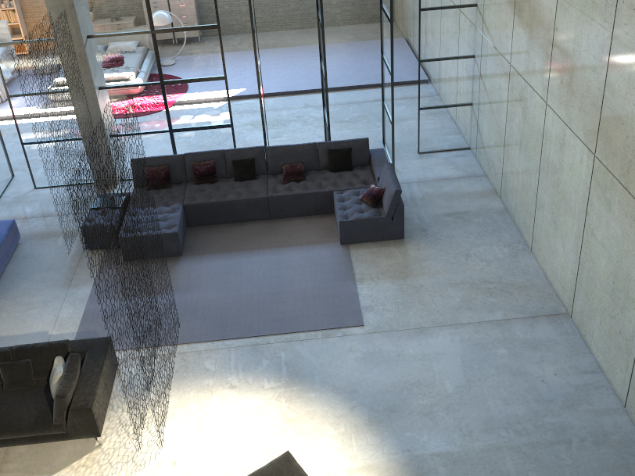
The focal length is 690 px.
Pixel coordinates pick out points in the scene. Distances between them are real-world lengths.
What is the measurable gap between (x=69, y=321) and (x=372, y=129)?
674 cm

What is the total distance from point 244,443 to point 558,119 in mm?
5130

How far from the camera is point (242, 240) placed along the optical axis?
34.1 feet

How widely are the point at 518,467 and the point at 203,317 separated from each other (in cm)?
417

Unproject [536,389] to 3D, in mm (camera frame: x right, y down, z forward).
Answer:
(2388, 1640, 7725)

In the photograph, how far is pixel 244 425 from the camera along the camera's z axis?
7592mm

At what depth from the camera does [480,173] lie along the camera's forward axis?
11.6 metres

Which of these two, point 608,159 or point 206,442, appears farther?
point 206,442

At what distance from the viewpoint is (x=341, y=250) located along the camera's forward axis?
1002 centimetres

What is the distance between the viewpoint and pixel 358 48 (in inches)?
663

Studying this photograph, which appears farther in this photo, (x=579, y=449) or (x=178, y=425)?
(x=178, y=425)

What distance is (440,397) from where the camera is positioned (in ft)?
25.3

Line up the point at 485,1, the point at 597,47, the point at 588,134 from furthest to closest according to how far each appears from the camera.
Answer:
1. the point at 485,1
2. the point at 588,134
3. the point at 597,47

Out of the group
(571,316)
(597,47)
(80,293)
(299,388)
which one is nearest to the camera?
(597,47)

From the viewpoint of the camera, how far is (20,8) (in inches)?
407

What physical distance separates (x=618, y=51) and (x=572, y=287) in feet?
10.2

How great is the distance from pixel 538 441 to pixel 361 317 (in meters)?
2.56

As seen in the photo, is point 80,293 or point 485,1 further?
point 485,1

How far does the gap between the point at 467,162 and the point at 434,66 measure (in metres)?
1.78

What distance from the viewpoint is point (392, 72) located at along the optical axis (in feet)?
35.5

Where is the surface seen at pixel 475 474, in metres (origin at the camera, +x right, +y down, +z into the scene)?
(1.52, 2.26, 6.92)

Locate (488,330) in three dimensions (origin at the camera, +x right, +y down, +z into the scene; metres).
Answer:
(2.08, 1.11, 8.52)

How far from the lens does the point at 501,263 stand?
957cm
